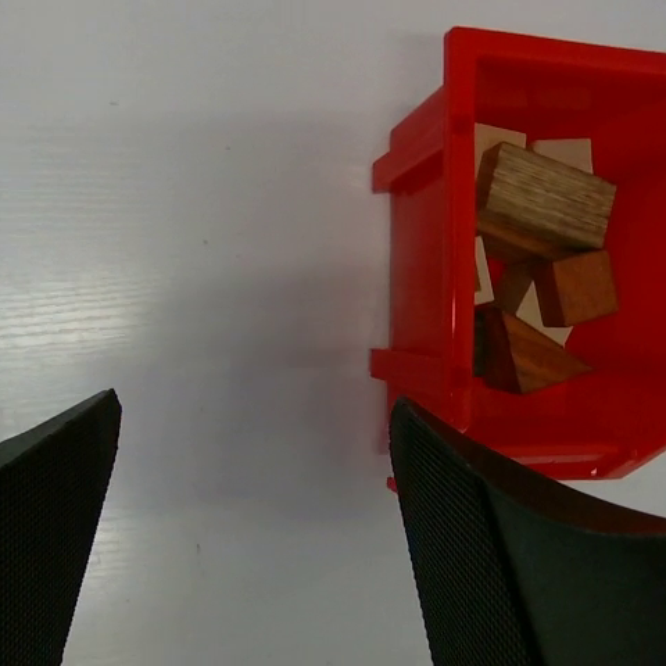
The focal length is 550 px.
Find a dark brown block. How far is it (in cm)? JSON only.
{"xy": [575, 285], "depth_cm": 22.9}
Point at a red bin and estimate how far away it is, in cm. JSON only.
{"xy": [645, 107], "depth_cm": 22.1}
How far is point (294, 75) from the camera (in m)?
0.252
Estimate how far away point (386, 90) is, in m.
0.260
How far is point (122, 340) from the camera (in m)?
0.242
